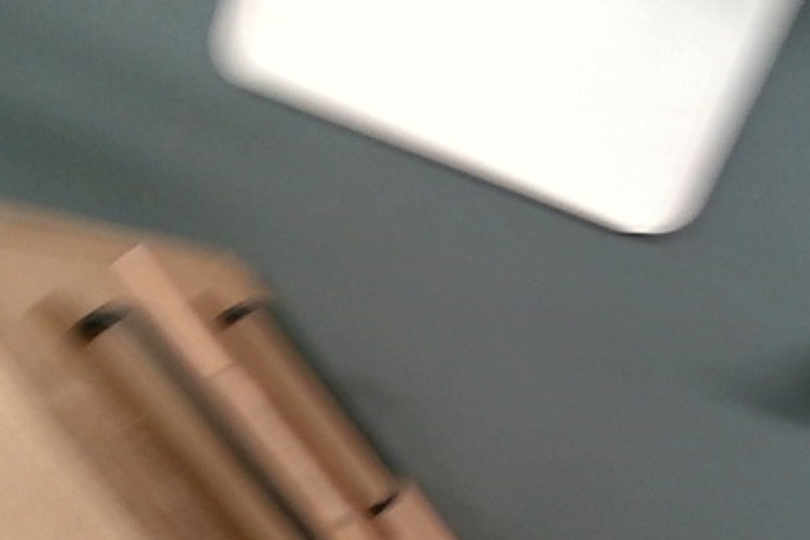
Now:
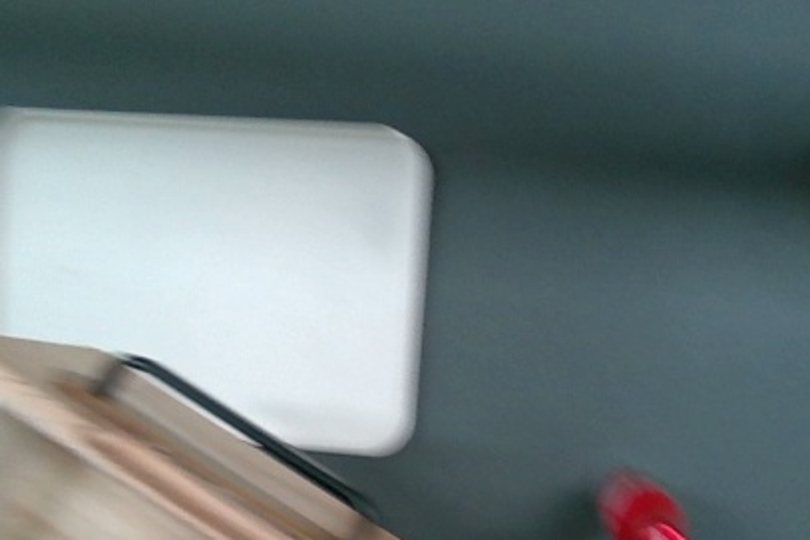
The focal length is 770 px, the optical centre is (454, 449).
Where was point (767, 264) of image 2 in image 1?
out of view
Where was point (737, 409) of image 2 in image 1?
out of view
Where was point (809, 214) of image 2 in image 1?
out of view
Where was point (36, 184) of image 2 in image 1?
out of view
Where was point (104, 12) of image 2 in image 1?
out of view
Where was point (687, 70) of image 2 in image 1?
out of view
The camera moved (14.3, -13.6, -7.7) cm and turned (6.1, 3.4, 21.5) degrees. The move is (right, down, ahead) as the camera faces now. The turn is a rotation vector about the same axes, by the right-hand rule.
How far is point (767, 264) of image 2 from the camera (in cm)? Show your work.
In image 1: out of view, so can't triangulate
Depth ~ 61.8 cm
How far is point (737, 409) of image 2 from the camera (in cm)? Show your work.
In image 1: out of view, so can't triangulate
Depth ~ 63.4 cm
